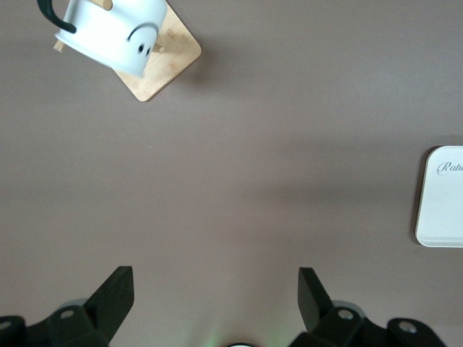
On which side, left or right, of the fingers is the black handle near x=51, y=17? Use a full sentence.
The lateral correction needed for the black handle near x=51, y=17 is to the left.

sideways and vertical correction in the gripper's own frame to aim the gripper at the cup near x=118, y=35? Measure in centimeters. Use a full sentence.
The alignment correction needed for the cup near x=118, y=35 in the gripper frame is 9.6 centimeters left and 18.3 centimeters up.

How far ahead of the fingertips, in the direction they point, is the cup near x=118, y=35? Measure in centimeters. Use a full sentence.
The approach depth from the fingertips to the cup near x=118, y=35 is about 10.7 centimeters.

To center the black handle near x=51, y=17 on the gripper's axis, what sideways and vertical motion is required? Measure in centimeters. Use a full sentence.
To line the gripper up with the black handle near x=51, y=17 in its own frame, it should move 14.4 centimeters left and 18.9 centimeters up.

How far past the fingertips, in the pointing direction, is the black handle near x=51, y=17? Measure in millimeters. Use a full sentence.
To be level with the black handle near x=51, y=17, the gripper must still advance 87 millimeters.

